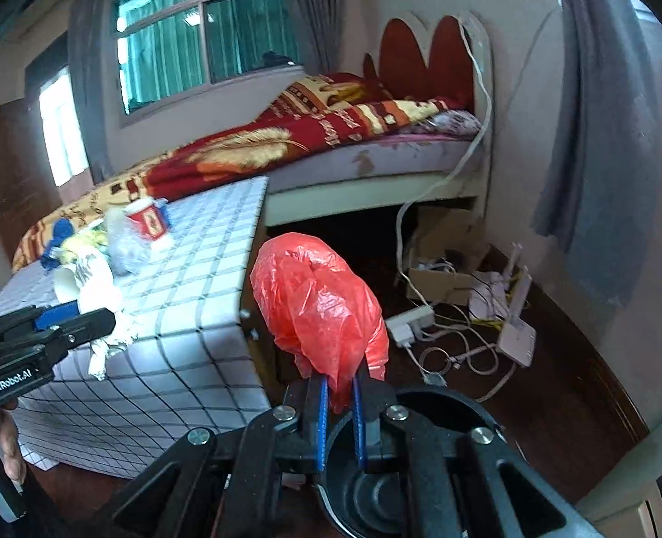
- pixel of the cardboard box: column 442, row 282
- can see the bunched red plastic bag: Yes.
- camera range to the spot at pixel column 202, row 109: 173.0 centimetres.
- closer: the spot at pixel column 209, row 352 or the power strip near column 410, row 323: The spot at pixel column 209, row 352.
